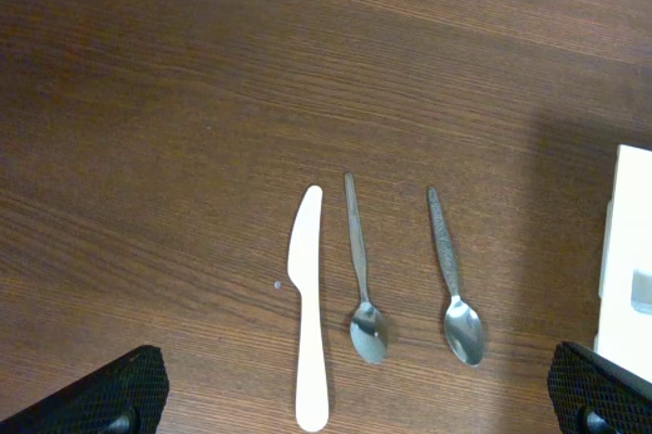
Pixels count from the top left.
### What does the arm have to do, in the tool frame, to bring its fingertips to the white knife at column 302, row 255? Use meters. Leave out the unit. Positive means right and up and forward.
[-0.043, -0.083, 0.192]

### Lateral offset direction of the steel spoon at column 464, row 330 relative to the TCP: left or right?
right

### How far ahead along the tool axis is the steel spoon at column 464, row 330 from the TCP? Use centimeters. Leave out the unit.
16.2

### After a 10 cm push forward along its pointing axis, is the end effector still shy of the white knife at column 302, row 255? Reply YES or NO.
YES

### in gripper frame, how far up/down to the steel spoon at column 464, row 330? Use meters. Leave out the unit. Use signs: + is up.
-0.129

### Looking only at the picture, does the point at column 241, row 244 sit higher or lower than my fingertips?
higher

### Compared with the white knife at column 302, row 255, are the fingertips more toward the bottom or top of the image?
bottom

